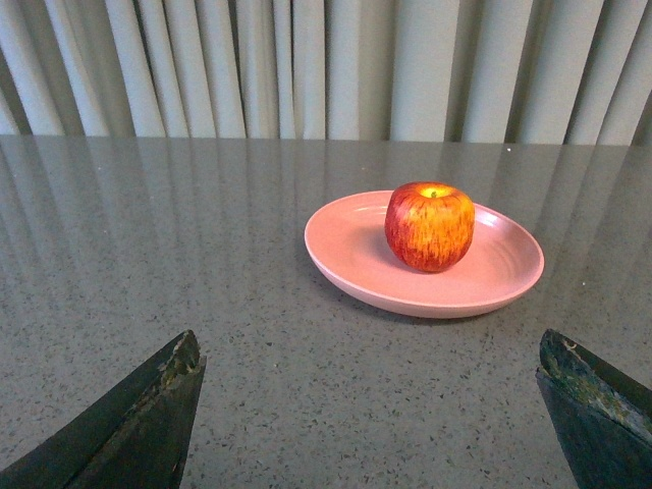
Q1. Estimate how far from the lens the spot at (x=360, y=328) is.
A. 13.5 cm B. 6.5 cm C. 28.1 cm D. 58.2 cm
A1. C.

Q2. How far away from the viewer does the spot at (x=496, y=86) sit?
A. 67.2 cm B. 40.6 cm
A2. A.

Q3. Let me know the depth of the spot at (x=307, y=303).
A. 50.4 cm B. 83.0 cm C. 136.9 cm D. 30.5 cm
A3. D.

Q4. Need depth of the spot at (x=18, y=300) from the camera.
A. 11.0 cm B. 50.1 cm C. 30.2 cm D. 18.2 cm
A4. C.

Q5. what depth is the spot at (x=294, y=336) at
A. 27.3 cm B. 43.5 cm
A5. A.

